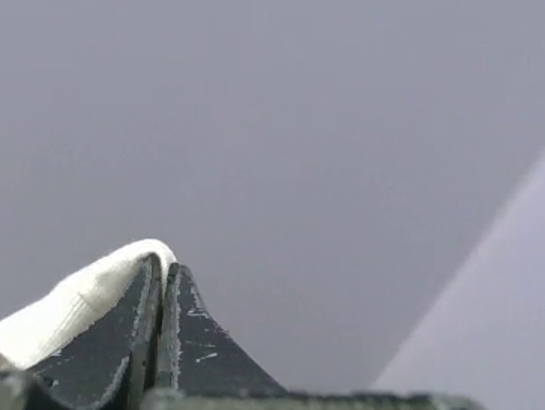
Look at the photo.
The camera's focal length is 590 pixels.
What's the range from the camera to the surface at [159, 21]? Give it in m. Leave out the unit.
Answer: 0.533
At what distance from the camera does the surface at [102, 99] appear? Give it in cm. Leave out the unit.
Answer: 54.5
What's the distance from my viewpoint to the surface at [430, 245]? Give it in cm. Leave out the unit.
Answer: 94.3
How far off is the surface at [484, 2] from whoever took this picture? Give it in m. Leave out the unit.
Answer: 0.722
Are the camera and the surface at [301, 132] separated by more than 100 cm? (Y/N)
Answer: N
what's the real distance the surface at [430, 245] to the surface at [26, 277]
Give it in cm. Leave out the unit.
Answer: 60.7
